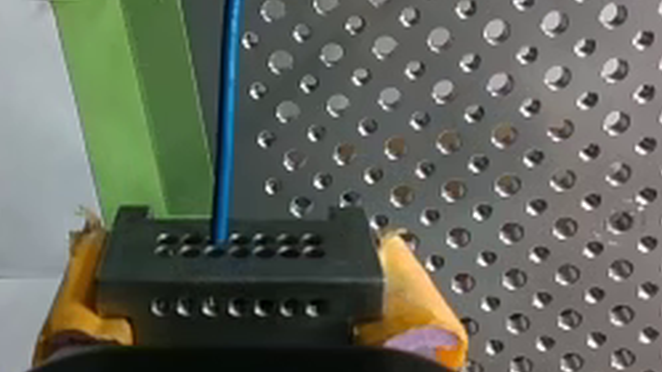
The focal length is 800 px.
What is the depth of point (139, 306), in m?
0.114
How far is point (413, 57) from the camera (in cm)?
30.3
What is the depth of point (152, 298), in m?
0.113
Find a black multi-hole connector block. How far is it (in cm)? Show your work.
Pixel: (280, 285)
Opposite edges: (97, 276), (381, 276)
Size in pixels = 381 - 97 = 284 px
Actual size ~ 4.0 cm
Depth = focal length * actual size / size in pixels = 800 * 4.0 / 284 = 11.3 cm
